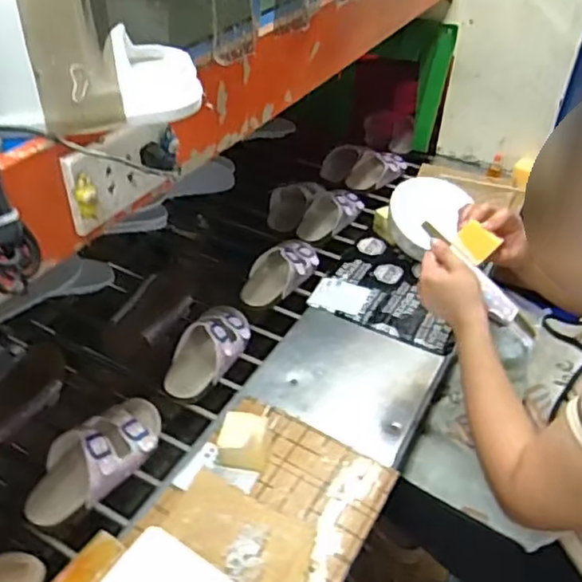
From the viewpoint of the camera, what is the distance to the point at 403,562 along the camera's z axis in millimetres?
1497

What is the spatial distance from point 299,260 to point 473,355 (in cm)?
46.2

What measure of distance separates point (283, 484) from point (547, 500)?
30.7 centimetres

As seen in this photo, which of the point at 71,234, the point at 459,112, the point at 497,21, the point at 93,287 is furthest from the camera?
the point at 459,112

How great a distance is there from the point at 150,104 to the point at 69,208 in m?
0.11

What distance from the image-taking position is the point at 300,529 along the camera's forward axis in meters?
0.70

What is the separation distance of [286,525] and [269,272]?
0.57 m

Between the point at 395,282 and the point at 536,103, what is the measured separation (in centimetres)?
58.7

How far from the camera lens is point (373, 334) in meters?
1.00

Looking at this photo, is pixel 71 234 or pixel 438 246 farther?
pixel 438 246

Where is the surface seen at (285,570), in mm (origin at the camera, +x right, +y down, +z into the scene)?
(-7, 307, 671)

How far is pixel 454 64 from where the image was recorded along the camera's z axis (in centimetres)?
139.5

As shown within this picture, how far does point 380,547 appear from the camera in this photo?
1.54 metres

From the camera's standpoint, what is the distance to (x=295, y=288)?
3.727 feet

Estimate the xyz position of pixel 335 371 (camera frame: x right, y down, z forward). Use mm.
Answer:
(67, 123, 932)

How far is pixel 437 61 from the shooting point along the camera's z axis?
4.602 feet

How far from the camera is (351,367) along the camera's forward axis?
93.6 centimetres

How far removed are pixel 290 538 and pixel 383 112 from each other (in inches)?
48.49

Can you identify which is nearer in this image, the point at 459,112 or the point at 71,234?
the point at 71,234

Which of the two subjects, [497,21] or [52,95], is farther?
[497,21]

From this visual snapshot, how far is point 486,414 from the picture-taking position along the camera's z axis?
2.459 ft

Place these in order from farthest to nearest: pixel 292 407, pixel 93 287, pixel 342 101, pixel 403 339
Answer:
1. pixel 342 101
2. pixel 93 287
3. pixel 403 339
4. pixel 292 407

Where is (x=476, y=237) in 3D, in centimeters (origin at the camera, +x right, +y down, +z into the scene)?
(24.5, -7.0, 80.7)
